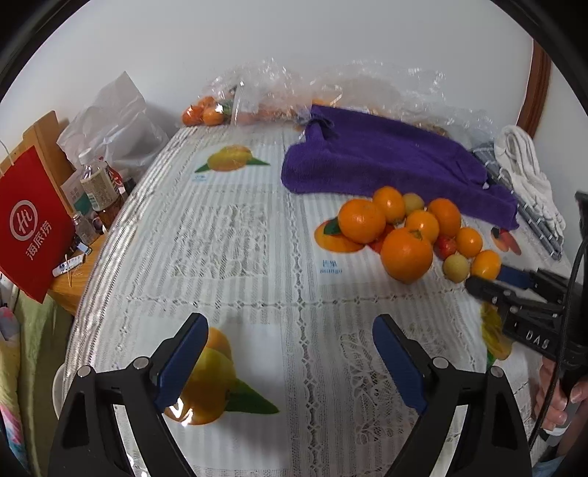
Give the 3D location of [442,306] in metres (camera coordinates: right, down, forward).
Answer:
(0.123, 0.042, 0.149)

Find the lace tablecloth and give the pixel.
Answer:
[257,239]

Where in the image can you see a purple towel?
(386, 161)

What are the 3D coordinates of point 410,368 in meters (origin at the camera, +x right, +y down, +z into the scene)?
(0.045, 0.042, 0.067)

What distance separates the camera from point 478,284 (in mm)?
146

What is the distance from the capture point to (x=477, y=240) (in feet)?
0.552

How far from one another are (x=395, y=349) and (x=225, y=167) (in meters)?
0.245

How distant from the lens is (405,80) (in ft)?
1.053

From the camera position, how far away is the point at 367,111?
13.54 inches

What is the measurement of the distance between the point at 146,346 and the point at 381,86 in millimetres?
549

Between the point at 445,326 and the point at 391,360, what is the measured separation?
94 mm

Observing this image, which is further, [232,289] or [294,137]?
[294,137]

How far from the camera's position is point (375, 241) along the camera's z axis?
18.6 centimetres

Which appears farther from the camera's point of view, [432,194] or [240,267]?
[432,194]

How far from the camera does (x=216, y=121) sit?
12.57 inches

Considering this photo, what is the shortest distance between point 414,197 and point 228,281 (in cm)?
18.9

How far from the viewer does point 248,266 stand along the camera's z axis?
16.2 cm

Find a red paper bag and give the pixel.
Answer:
(31, 224)

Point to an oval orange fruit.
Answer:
(486,264)

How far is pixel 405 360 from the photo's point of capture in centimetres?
7.2

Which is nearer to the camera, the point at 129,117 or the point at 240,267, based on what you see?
the point at 240,267
